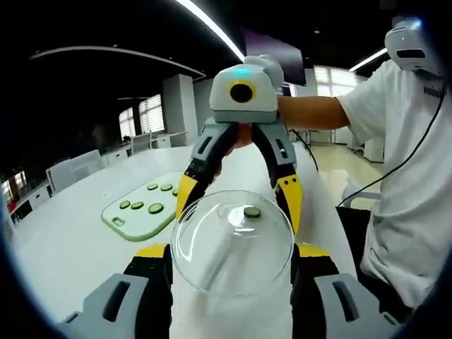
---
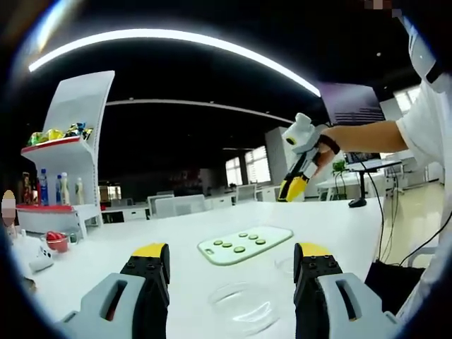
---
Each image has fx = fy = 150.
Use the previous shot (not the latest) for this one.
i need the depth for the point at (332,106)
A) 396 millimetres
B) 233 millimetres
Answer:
B
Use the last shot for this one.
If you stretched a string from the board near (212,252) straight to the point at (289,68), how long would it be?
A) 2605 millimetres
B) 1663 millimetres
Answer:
A
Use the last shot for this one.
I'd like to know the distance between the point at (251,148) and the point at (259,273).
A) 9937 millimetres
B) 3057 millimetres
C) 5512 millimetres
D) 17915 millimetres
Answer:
C
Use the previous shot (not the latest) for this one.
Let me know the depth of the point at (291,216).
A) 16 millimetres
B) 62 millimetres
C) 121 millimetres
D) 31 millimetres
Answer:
C
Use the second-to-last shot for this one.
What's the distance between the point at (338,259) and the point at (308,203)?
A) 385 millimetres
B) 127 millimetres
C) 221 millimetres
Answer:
B
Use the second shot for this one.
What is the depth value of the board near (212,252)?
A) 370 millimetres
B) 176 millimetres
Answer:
A
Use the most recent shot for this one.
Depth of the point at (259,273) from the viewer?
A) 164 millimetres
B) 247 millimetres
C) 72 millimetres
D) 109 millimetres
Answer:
B
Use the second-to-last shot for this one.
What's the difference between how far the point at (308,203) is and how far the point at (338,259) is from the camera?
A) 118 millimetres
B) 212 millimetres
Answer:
A
